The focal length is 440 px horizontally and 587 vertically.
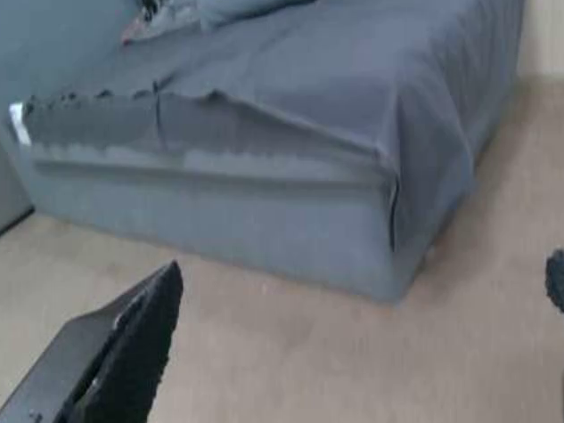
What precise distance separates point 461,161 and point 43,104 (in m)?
0.96

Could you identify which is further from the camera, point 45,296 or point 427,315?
point 45,296

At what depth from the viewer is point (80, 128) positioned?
103.1cm

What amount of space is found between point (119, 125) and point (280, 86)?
426mm

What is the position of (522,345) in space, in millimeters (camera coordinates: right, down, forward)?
(330, 137, 562)

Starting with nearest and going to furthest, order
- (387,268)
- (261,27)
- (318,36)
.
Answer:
(387,268) → (318,36) → (261,27)

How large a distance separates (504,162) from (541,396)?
486 millimetres

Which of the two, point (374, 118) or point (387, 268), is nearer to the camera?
point (374, 118)

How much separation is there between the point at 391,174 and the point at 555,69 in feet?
2.72

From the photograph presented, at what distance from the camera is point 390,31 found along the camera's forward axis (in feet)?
2.17

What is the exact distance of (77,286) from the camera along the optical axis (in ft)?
3.54

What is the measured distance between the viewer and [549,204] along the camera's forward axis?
746 mm

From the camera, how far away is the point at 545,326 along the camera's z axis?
569mm

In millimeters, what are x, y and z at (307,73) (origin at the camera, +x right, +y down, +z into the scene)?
(38, -144, 627)

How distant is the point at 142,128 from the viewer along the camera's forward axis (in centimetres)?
87.9

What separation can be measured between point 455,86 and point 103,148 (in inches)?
29.07

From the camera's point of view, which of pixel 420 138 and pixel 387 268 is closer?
pixel 420 138

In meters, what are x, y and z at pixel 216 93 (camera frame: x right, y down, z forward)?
(-0.098, -0.135, 0.704)

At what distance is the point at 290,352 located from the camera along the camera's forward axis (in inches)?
27.28

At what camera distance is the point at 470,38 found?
2.286ft

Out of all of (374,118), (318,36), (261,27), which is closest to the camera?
(374,118)

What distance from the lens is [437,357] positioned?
1.958 ft

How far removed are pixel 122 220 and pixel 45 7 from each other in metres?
0.63
